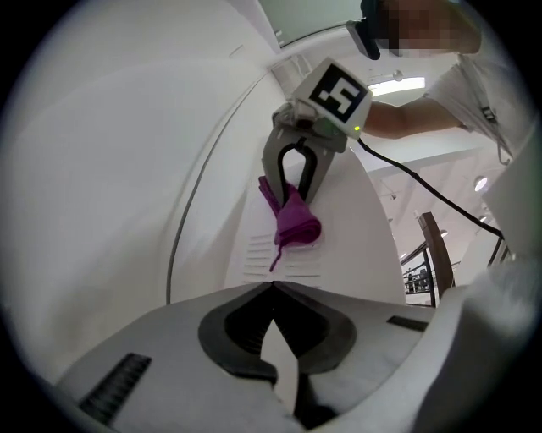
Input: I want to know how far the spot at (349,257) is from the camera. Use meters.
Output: 0.137 meters
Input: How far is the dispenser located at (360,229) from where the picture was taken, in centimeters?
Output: 14.5 centimeters
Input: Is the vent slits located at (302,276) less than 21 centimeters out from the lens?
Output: yes
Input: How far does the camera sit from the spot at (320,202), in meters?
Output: 0.200 meters
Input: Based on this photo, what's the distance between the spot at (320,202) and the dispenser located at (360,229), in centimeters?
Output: 7.6 centimeters
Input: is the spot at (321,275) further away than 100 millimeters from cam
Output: yes
